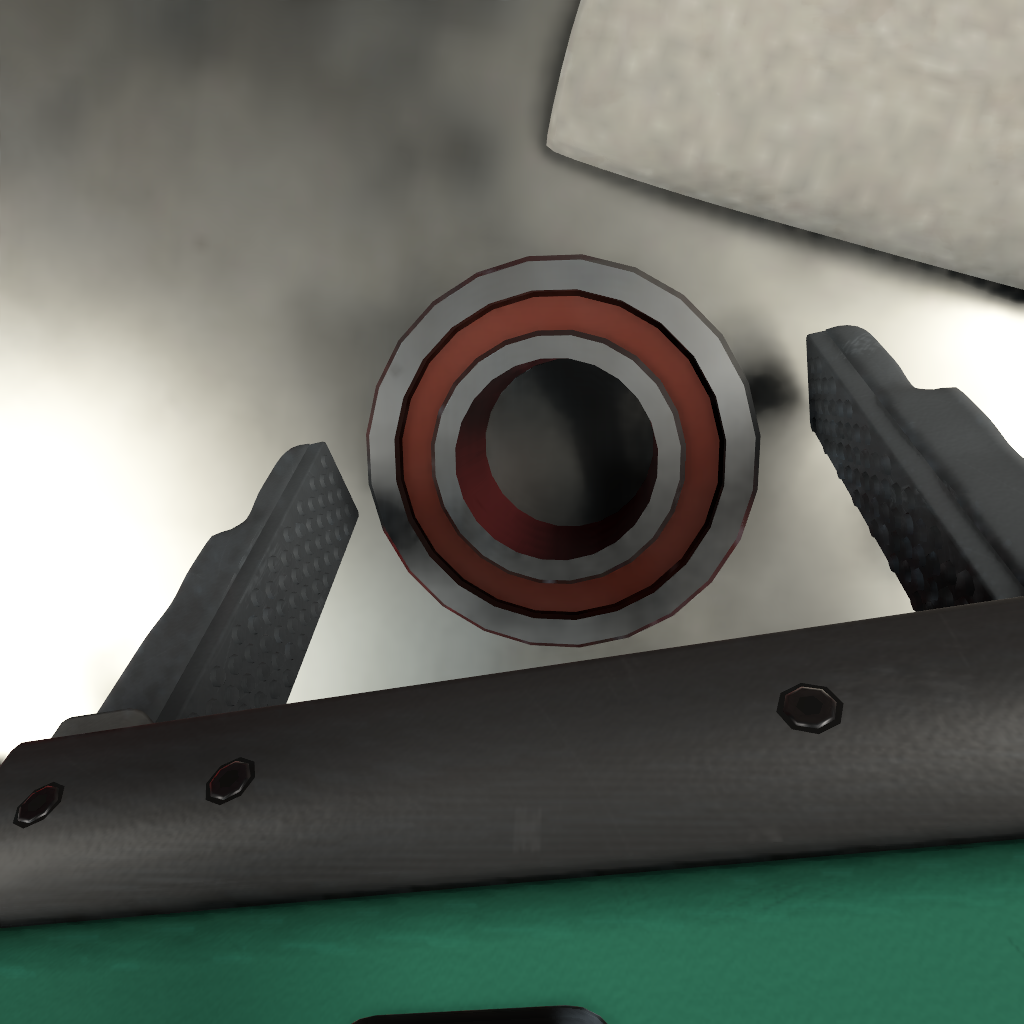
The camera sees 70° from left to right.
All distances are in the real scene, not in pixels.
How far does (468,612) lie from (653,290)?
69mm

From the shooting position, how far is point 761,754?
0.06 metres

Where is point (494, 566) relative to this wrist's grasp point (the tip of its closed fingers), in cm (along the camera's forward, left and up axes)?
(-0.7, 1.3, -2.7)

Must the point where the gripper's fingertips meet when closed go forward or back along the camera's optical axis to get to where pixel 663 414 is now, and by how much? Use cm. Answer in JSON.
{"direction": "back", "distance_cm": 2.0}

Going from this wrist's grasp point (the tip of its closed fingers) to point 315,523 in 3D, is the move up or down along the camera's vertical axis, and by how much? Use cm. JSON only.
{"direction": "down", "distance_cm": 1.9}

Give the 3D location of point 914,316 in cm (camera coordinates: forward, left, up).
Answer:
(14.9, -8.2, 4.0)

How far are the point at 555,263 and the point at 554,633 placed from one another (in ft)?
0.23

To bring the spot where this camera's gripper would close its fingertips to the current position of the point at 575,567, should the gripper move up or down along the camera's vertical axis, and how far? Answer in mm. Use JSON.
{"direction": "down", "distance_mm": 27}

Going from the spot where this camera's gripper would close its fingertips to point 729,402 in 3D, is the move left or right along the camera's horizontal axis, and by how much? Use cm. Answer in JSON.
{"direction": "right", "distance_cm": 2.8}

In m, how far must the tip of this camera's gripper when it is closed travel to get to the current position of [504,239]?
0.04

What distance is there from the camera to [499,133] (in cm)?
15.5

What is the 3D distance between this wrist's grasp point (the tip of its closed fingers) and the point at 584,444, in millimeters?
15

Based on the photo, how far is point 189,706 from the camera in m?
0.10

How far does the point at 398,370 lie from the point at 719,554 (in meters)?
0.07

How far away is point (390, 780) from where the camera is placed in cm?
6.2

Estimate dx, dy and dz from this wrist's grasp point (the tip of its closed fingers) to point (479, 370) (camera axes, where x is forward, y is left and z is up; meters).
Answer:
(-0.016, 0.016, 0.010)

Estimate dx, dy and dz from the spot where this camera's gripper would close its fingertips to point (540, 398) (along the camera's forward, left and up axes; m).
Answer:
(0.013, 0.004, 0.009)

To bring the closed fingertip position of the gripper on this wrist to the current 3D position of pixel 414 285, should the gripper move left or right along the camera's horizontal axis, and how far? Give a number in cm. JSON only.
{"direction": "left", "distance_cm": 3.2}

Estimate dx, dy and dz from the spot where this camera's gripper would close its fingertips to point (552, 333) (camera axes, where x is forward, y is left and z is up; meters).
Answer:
(-0.019, 0.003, 0.016)

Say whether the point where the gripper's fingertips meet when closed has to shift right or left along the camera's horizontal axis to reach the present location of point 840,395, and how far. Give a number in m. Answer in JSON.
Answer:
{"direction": "right", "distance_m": 0.044}
